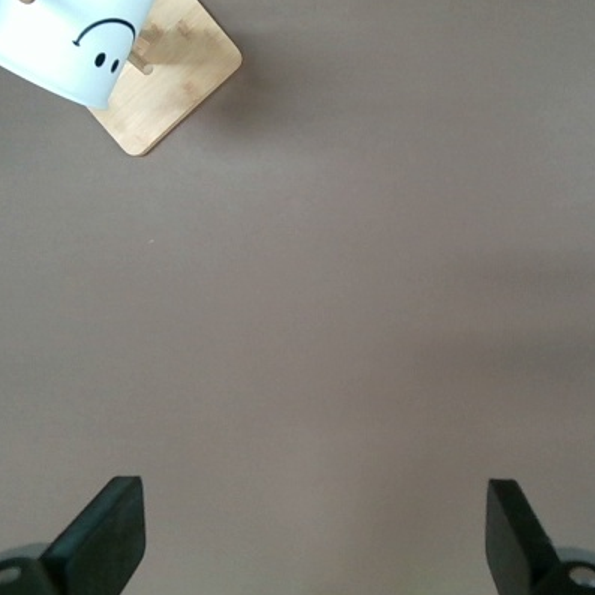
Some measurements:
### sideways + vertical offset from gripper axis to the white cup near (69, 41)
Left by 0.156 metres, up by 0.193 metres.

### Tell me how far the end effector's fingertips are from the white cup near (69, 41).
Roughly 0.314 metres.

